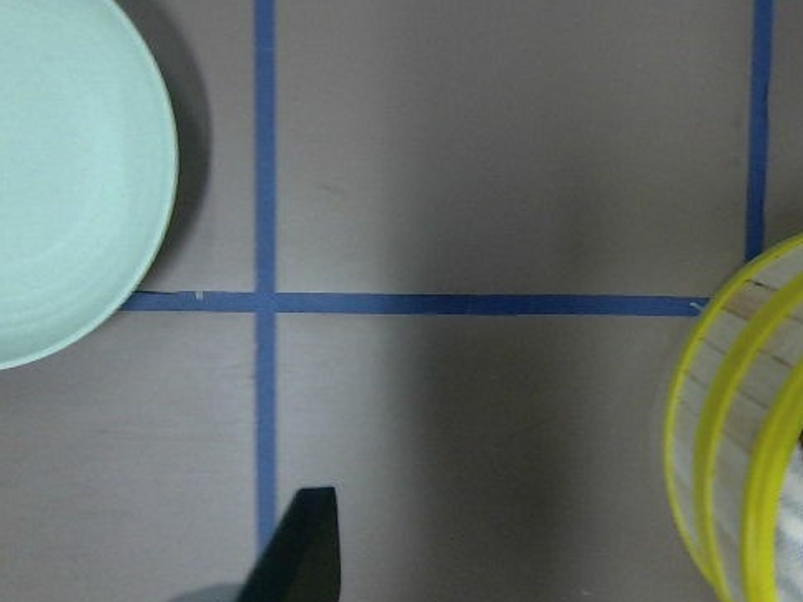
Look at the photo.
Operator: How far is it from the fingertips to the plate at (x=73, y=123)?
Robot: 31.8 cm
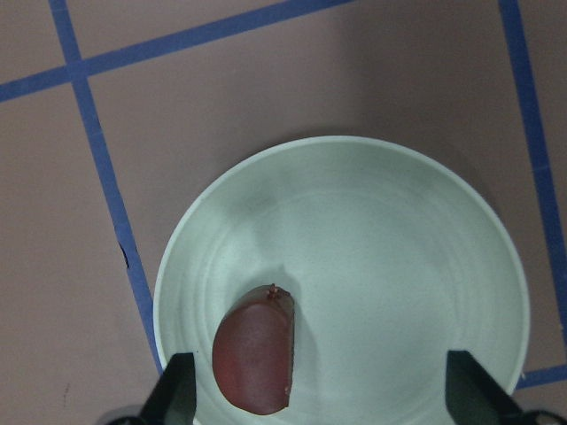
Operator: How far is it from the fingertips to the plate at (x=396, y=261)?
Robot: 9.5 cm
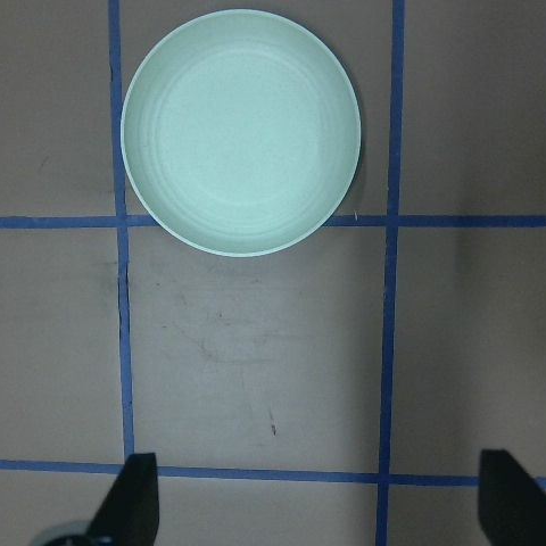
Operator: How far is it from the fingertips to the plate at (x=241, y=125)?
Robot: 35.1 cm
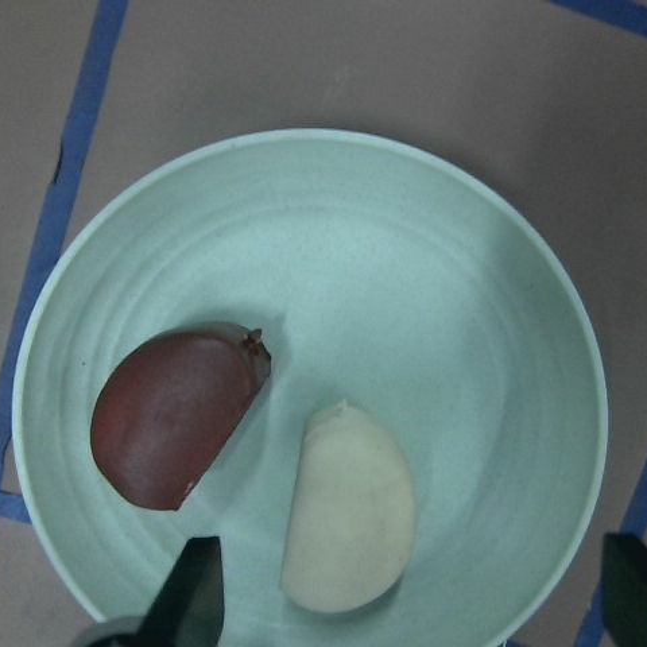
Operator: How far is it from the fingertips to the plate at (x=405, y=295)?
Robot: 9.4 cm
